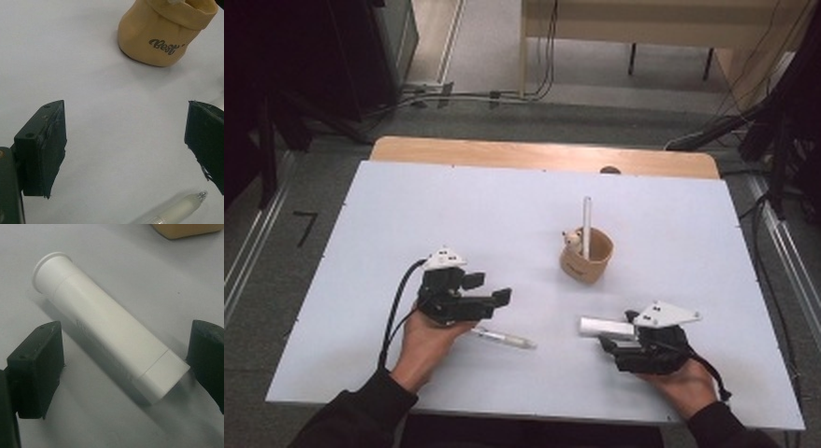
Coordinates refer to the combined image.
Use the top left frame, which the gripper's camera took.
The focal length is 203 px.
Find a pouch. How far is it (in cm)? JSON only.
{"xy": [162, 30], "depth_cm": 20.1}
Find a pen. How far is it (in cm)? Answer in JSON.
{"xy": [174, 210], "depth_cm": 14.8}
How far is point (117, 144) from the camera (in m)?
0.170
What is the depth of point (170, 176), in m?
0.170
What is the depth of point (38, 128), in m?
0.075
